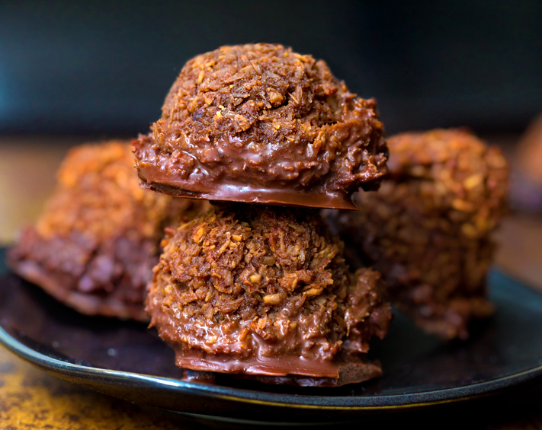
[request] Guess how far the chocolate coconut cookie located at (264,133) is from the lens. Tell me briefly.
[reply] That's 16.6 centimeters.
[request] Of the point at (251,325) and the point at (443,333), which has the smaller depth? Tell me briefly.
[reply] The point at (251,325) is nearer.
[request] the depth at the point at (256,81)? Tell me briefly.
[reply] Estimated at 16.9 centimeters.
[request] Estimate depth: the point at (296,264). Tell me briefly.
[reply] Roughly 17.6 centimeters from the viewpoint.
